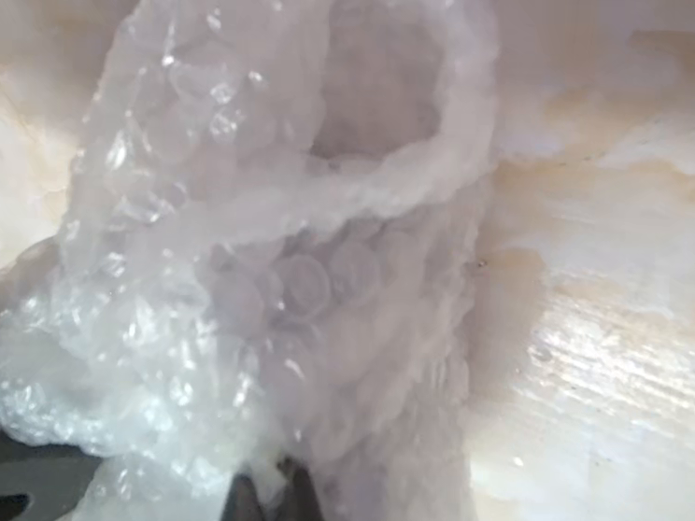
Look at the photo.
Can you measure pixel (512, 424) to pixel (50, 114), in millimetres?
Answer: It comes to 181 mm.
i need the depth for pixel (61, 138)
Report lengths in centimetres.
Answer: It's roughly 21.9 cm from the lens.
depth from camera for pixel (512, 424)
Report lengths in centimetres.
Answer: Depth: 18.7 cm.
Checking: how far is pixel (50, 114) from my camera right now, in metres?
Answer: 0.217 m from the camera.
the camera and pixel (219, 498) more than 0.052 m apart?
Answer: Yes.
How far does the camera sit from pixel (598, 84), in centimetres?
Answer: About 14.8 cm from the camera.
